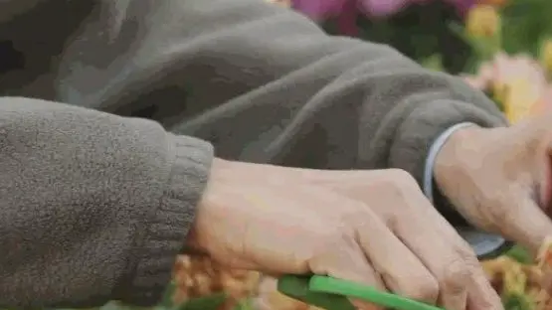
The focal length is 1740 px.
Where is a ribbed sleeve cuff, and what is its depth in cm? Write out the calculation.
Location: (169, 221)
Edge pixels: (138, 304), (200, 139)
Apparent size = √((200 - 138)² + (304 - 139)²) = 176 px
True size ≈ 8.7 cm
Distance from the camera = focal length × true size / apparent size = 1740 × 8.7 / 176 = 86.0 cm
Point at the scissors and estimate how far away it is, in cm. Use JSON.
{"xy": [343, 306], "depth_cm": 86.1}
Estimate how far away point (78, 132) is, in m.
0.860
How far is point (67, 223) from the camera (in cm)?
85.1
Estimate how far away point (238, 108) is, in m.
1.116
